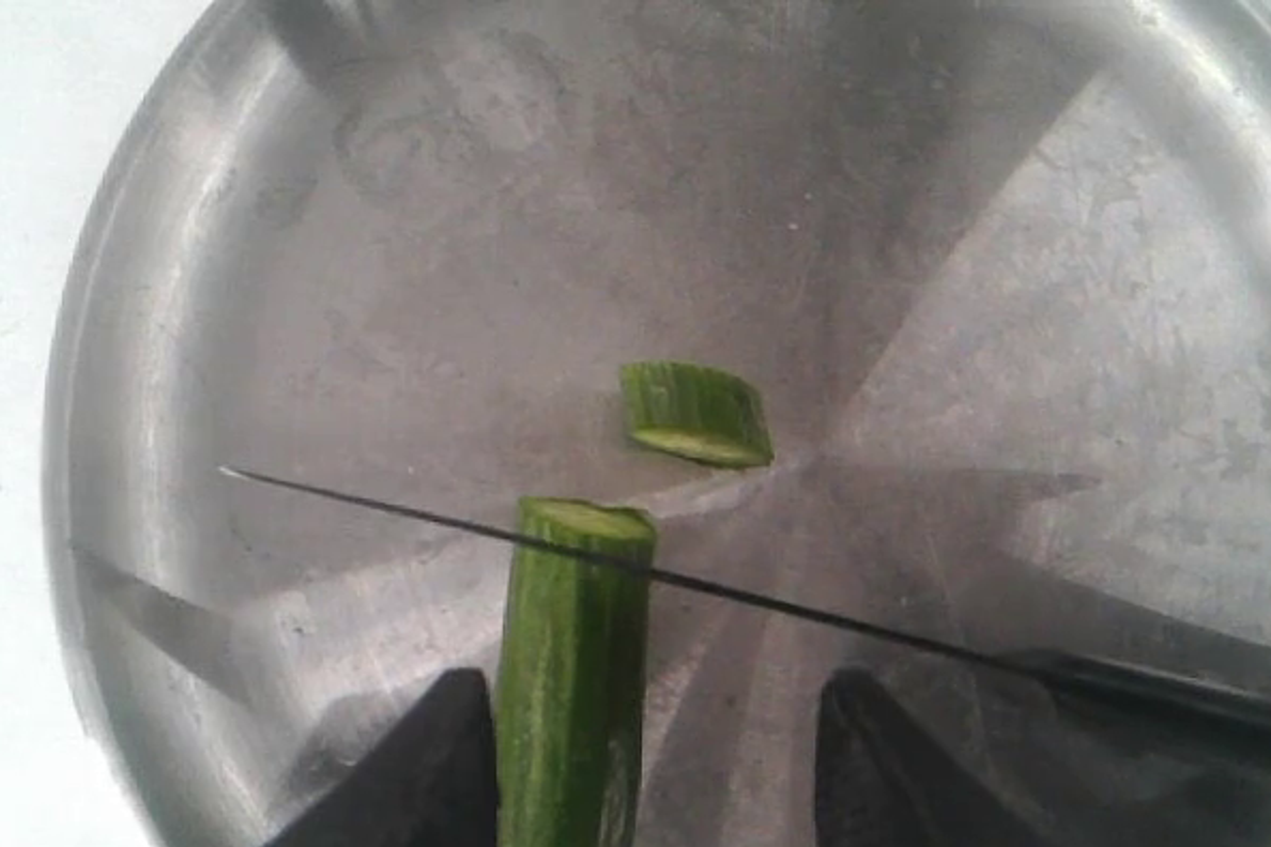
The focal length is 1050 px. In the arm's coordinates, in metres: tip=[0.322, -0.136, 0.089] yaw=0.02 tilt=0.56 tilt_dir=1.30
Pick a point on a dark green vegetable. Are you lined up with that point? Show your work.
Dark green vegetable: at (568, 749)
Where the gripper would land: (596, 717)
Gap right in the image ≈ -0.004 m
Gap up in the image ≈ -0.005 m
Image right, in the arm's axes = (cos(yaw), sin(yaw)) = (cos(0.02), sin(0.02)) = (1.000, 0.020)
Image up, in the arm's axes = (-sin(yaw), cos(yaw)) = (-0.020, 1.000)
Move = gap right × image right + gap up × image up = -0.004 × (1.000, 0.020) + (-0.005) × (-0.020, 1.000) = (-0.004, -0.005) m
New position = tip + move = (0.322, -0.136) + (-0.004, -0.005) = (0.318, -0.141) m
Length of the move = √((-0.004)² + (-0.005)²) = 0.006 m
Lined up (within 0.02 m)? 0.006 < 0.02, so yes
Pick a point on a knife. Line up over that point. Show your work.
Knife: at (820, 617)
Where the gripper would land: (596, 717)
Gap right in the image ≈ 0.045 m
Gap up in the image ≈ 0.017 m
Image right, in the arm's axes = (cos(yaw), sin(yaw)) = (cos(0.02), sin(0.02)) = (1.000, 0.020)
Image up, in the arm's axes = (-sin(yaw), cos(yaw)) = (-0.020, 1.000)
Move = gap right × image right + gap up × image up = 0.045 × (1.000, 0.020) + 0.017 × (-0.020, 1.000) = (0.045, 0.018) m
New position = tip + move = (0.322, -0.136) + (0.045, 0.018) = (0.367, -0.118) m
Length of the move = √(0.045² + 0.018²) = 0.048 m
Lined up before the move (within 0.02 m)? 0.048 ≥ 0.02, so no
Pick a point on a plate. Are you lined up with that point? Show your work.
Plate: at (1077, 321)
Where the gripper would land: (596, 717)
Gap right in the image ≈ 0.101 m
Gap up in the image ≈ 0.078 m
Image right, in the arm's axes = (cos(yaw), sin(yaw)) = (cos(0.02), sin(0.02)) = (1.000, 0.020)
Image up, in the arm's axes = (-sin(yaw), cos(yaw)) = (-0.020, 1.000)
Move = gap right × image right + gap up × image up = 0.101 × (1.000, 0.020) + 0.078 × (-0.020, 1.000) = (0.099, 0.080) m
New position = tip + move = (0.322, -0.136) + (0.099, 0.080) = (0.421, -0.056) m
Length of the move = √(0.099² + 0.080²) = 0.127 m
Lined up (within 0.02 m)? 0.127 ≥ 0.02, so no
